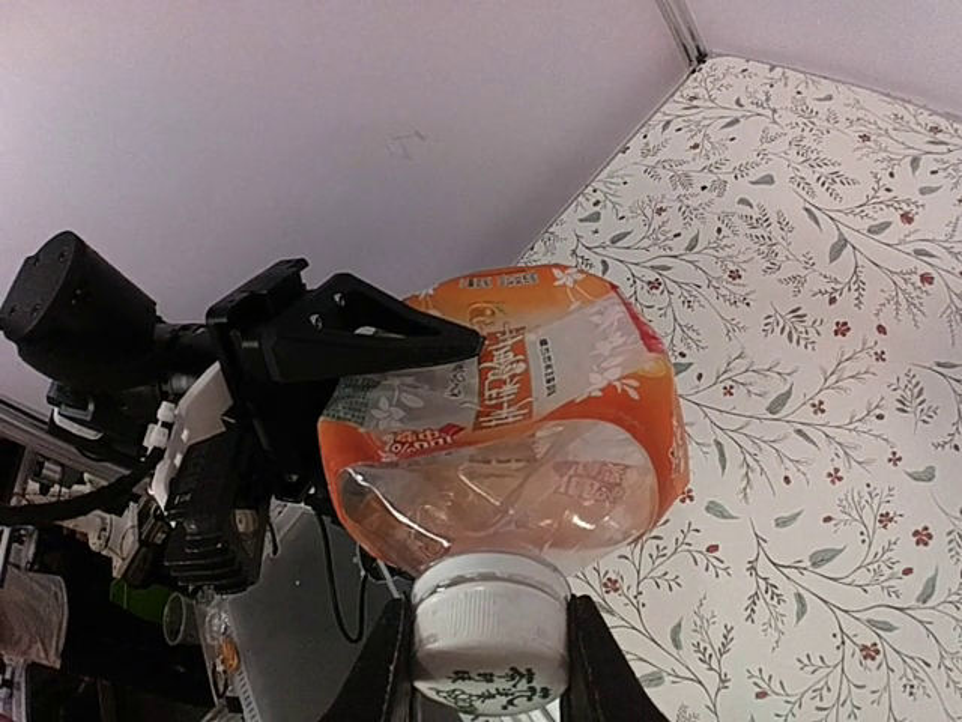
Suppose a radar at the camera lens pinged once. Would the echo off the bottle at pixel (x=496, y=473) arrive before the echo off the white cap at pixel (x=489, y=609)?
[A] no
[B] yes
[A] no
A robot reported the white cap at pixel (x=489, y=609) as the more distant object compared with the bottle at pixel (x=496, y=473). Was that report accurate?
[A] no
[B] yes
[A] no
